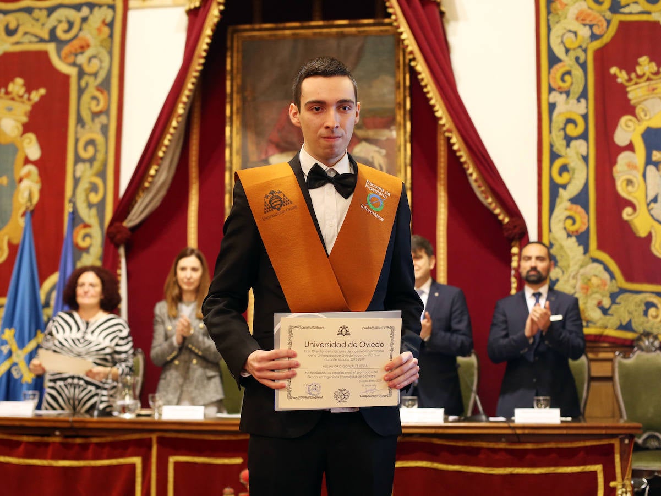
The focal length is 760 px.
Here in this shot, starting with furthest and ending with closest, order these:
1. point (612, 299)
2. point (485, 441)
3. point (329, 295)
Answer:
point (612, 299) > point (485, 441) > point (329, 295)

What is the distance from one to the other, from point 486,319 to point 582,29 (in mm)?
2132

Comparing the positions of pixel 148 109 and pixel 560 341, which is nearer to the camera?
pixel 560 341

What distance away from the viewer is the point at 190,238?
5587 mm

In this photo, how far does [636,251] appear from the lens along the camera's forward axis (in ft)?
16.6

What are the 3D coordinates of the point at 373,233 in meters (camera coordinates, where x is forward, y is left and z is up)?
(1.76, -0.10, 0.03)

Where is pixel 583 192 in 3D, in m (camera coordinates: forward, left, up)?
(5.18, -1.72, 0.37)

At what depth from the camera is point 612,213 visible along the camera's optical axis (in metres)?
5.13

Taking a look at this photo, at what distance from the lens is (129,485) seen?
142 inches

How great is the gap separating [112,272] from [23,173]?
124 cm

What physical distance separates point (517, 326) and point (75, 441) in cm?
243

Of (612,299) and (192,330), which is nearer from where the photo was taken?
(192,330)

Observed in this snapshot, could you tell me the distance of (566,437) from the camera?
3412 millimetres

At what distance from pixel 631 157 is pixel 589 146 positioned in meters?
0.28

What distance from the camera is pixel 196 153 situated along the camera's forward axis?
566cm

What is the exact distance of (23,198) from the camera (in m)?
5.70

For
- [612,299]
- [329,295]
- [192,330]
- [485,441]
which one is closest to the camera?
[329,295]

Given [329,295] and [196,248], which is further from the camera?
[196,248]

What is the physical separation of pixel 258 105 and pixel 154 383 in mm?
2127

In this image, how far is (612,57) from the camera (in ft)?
17.3

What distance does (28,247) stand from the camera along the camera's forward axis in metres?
5.35

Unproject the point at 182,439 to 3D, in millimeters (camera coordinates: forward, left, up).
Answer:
(3581, 696, -901)

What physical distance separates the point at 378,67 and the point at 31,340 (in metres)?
3.08
